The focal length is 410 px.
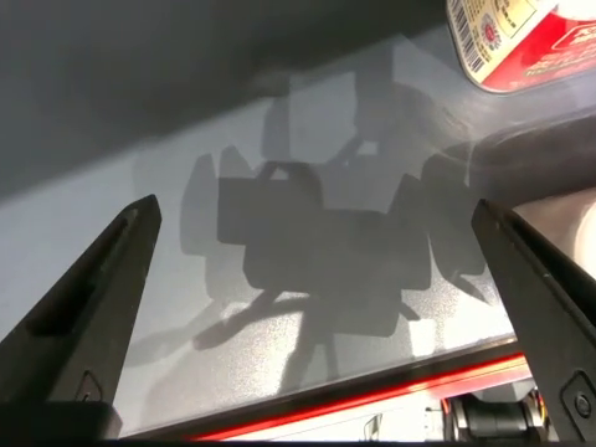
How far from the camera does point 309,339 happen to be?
0.585 feet

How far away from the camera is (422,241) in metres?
0.174

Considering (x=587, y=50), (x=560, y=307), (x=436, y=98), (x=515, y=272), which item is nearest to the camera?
(x=560, y=307)

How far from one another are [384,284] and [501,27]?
103 mm

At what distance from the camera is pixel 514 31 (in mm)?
129

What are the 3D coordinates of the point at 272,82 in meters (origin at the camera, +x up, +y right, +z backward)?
(0.063, -0.011, -0.185)

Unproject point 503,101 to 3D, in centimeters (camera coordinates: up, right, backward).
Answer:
(5.0, 8.5, -17.1)

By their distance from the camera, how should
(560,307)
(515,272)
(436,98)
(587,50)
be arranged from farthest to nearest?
(436,98), (587,50), (515,272), (560,307)

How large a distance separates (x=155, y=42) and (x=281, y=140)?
77 mm

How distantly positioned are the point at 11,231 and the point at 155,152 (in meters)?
0.086

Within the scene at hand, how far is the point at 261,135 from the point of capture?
0.608ft

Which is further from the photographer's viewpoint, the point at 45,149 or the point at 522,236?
the point at 45,149

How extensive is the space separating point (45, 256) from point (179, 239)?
0.071 meters

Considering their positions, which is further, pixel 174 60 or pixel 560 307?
pixel 174 60

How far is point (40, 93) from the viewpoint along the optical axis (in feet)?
0.659

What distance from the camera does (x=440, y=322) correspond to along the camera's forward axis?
0.564ft

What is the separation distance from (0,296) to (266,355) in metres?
0.139

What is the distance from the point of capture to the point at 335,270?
179 mm

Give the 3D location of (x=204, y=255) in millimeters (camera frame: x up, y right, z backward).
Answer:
(-15, -43, -187)

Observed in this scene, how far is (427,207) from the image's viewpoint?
0.572ft

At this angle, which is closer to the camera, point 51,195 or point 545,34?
point 545,34

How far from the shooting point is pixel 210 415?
0.599 ft

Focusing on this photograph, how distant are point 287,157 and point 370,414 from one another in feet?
0.386
